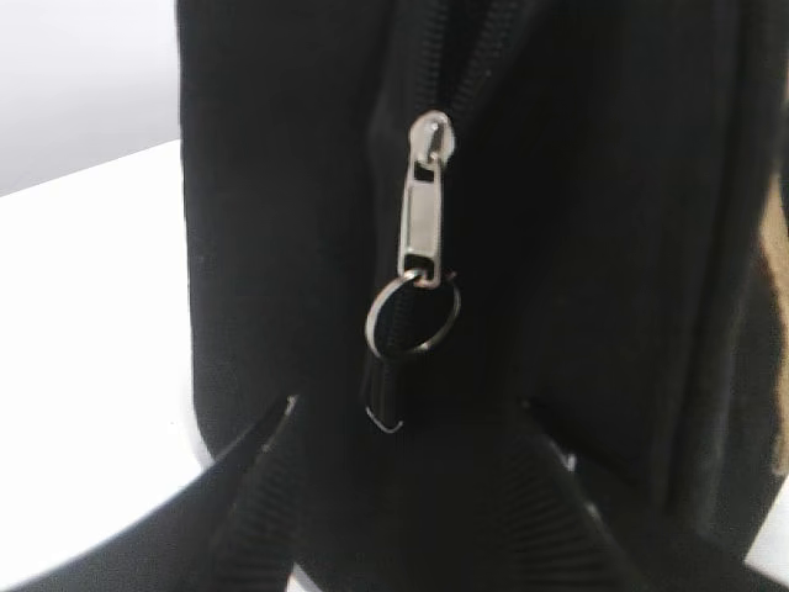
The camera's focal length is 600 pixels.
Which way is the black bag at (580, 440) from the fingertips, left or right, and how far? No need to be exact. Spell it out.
right twenty-eight millimetres

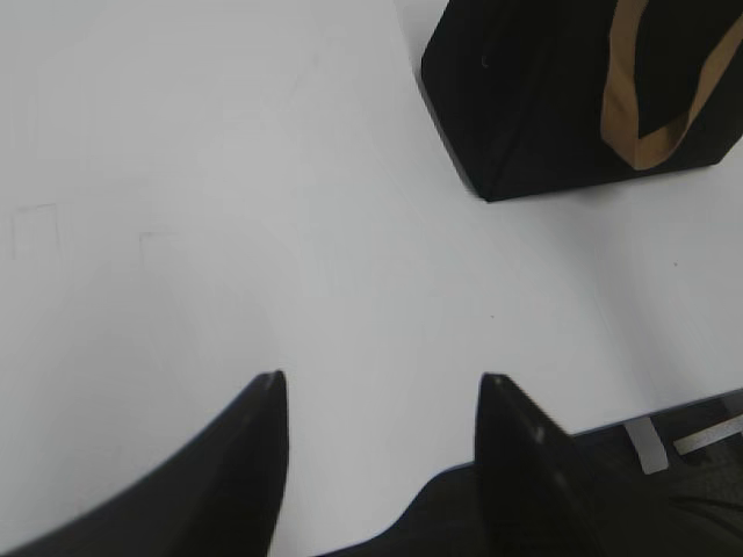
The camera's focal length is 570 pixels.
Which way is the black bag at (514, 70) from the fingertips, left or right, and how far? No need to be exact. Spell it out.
right seventy-eight millimetres

